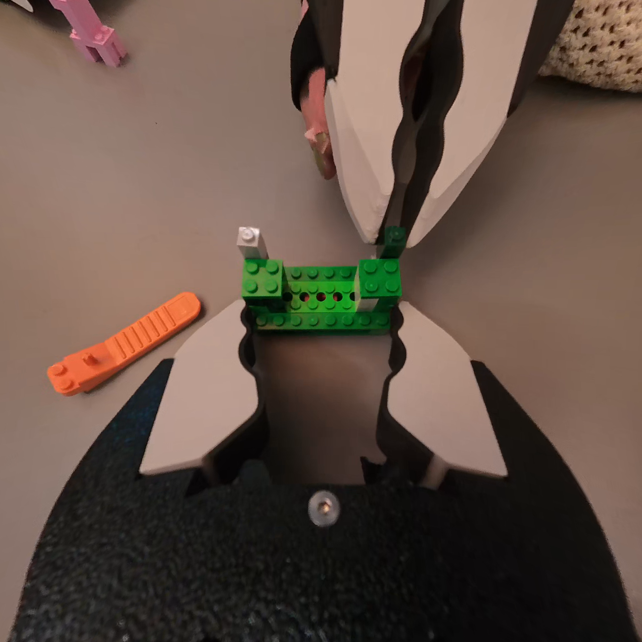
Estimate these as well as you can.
Input: Quick check: how far is the small dark green brick at (395, 238) from the green lego build at (319, 295)?
(a) 1.8 inches
(b) 3.4 inches
Output: a
Input: Quick check: how far is the light grey pillar at (250, 243) from the orange brick separator at (128, 344)?
(a) 3.4 inches
(b) 6.1 inches
Output: a
Input: Quick check: how far is the spot at pixel (37, 255) from the spot at pixel (270, 310)?
(a) 3.4 inches
(b) 5.6 inches
Output: b
Input: Quick check: how far is the spot at pixel (472, 24) from the spot at pixel (358, 567)?
(a) 3.5 inches
(b) 9.7 inches
(c) 5.8 inches
Output: c
Input: Quick check: how far is the spot at pixel (578, 360) from the spot at pixel (180, 585)?
(a) 4.9 inches
(b) 2.2 inches
(c) 7.3 inches
(d) 3.3 inches
Output: c
